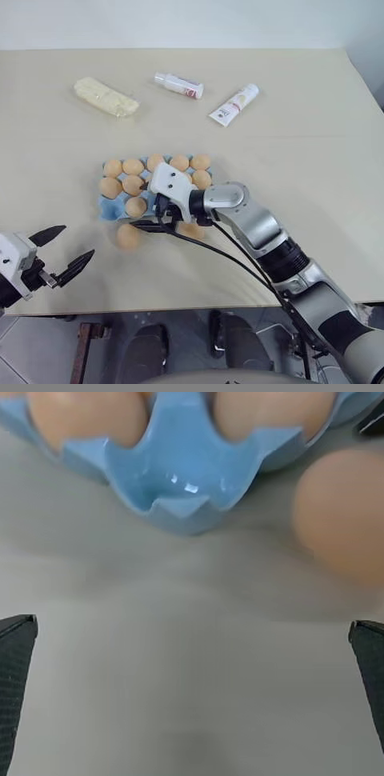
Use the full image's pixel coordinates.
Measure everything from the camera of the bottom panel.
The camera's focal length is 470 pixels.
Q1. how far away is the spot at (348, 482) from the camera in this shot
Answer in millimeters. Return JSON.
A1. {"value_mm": 133}

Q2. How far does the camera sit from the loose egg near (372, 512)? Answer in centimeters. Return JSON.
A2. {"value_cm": 12.9}

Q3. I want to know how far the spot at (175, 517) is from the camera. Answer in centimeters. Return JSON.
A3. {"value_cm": 16.2}

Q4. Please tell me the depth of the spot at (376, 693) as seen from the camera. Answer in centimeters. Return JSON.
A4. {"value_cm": 9.4}

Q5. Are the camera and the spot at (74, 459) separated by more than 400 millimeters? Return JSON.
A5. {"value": false}

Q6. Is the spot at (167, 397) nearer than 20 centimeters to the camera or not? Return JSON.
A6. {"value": true}

